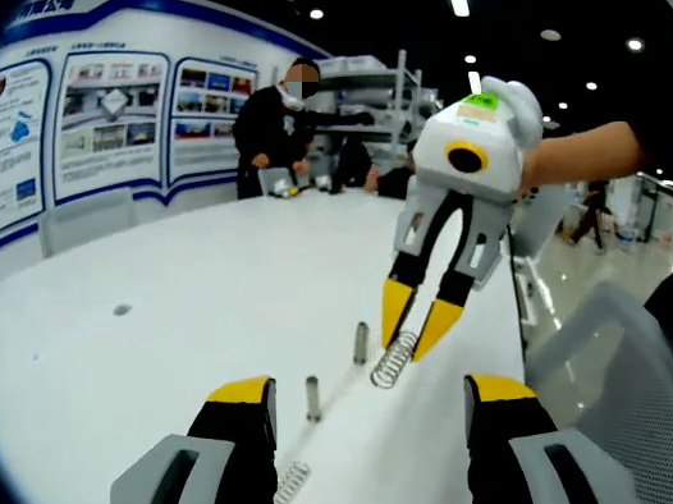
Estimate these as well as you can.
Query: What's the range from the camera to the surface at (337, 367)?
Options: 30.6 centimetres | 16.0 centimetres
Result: 30.6 centimetres
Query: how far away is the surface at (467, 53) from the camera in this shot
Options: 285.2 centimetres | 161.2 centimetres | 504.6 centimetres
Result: 285.2 centimetres
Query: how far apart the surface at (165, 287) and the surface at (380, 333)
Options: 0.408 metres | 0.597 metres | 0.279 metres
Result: 0.408 metres
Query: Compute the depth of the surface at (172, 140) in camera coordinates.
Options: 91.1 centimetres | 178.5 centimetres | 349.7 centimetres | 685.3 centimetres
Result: 178.5 centimetres
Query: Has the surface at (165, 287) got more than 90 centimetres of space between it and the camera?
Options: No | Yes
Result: No
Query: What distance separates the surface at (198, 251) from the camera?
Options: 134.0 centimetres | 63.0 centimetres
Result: 63.0 centimetres
